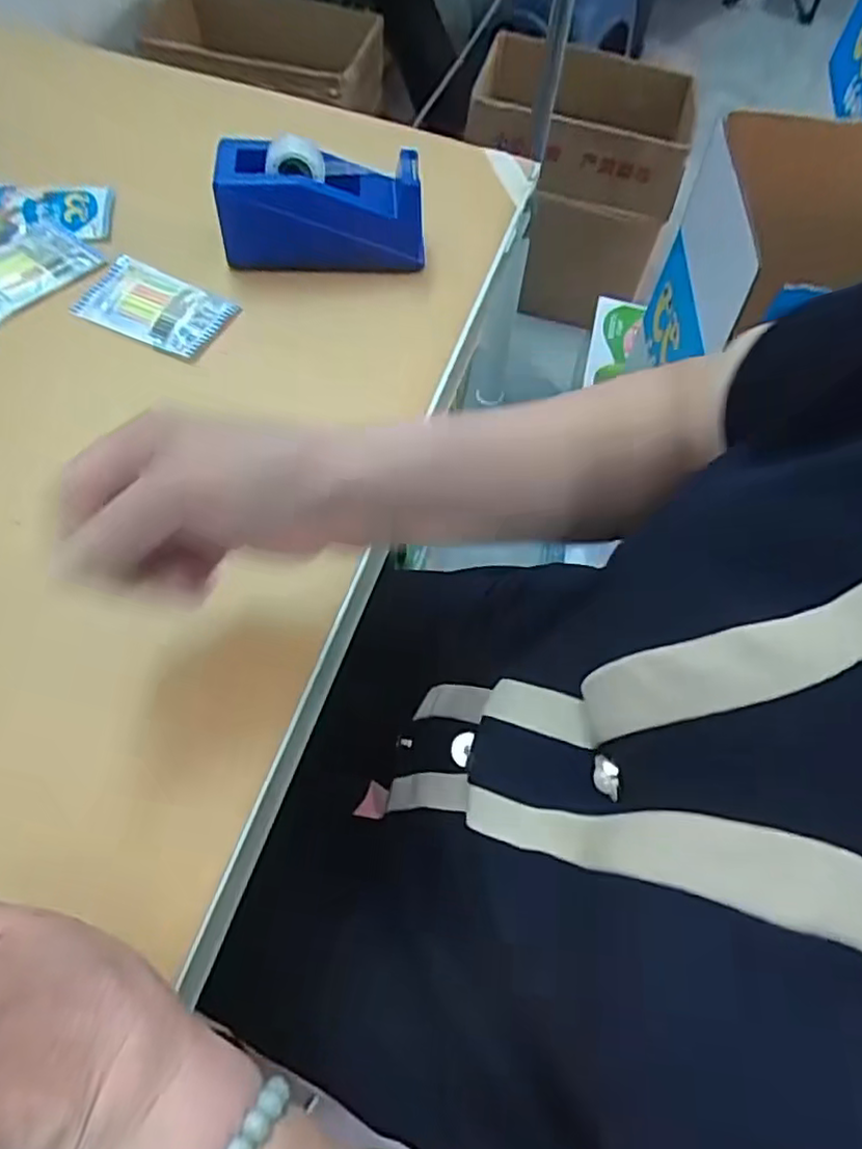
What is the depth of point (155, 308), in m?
0.482
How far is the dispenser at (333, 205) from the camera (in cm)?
50.7
